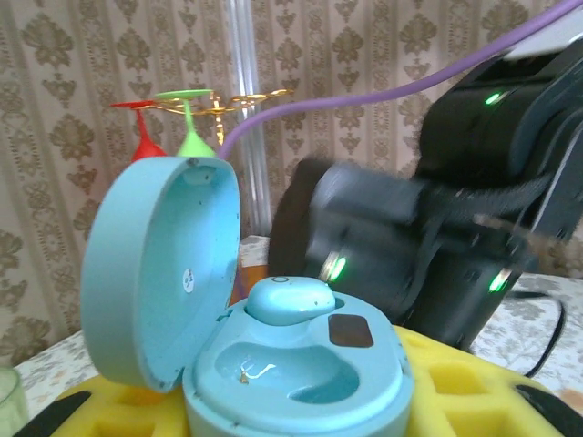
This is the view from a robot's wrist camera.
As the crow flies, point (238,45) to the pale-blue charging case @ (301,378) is 89.0 cm.
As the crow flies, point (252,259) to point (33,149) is 44.1 cm.
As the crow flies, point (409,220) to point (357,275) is 3.6 cm.
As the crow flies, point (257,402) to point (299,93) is 82.9 cm.
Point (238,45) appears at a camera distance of 82.8 cm.
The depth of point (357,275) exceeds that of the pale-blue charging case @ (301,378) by 8.3 cm.
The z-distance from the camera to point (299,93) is 81.6 cm.
